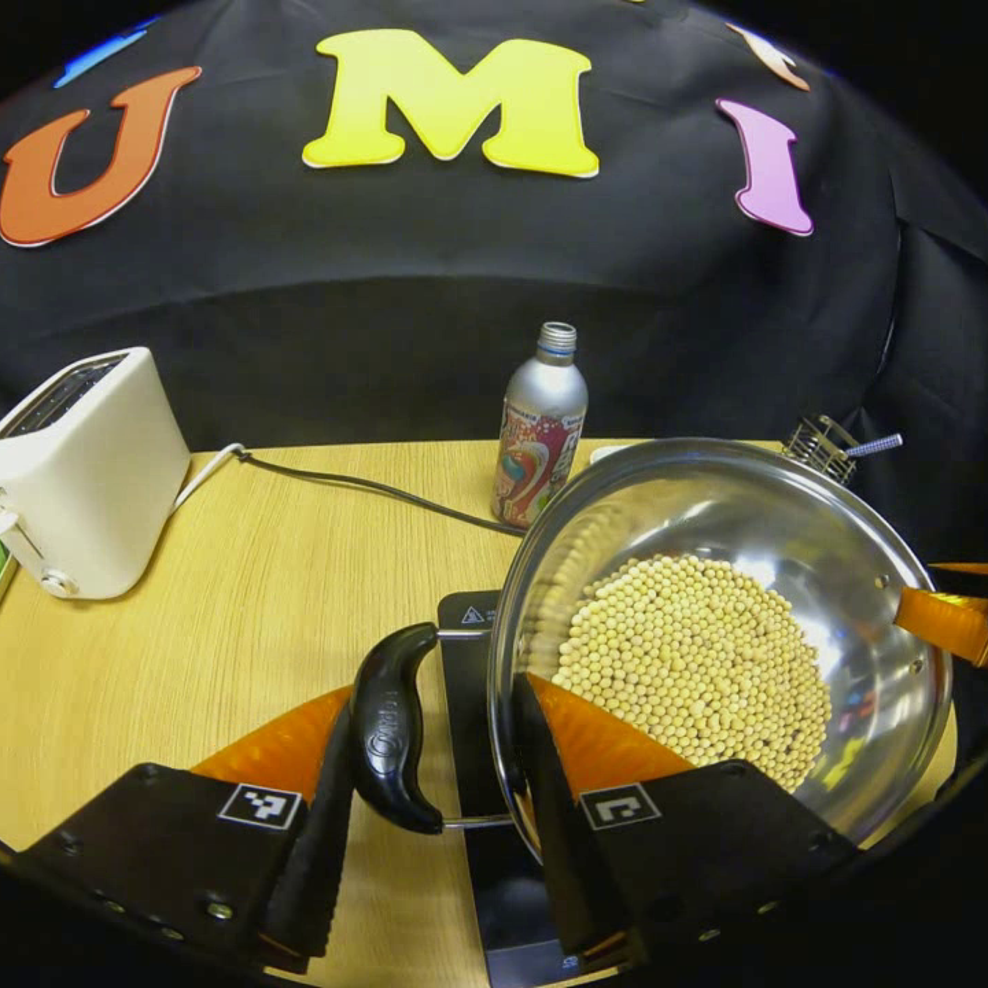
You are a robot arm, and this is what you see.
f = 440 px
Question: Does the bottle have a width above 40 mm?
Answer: Yep.

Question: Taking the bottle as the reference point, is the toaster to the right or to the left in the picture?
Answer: Left.

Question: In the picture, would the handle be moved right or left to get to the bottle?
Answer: Right.

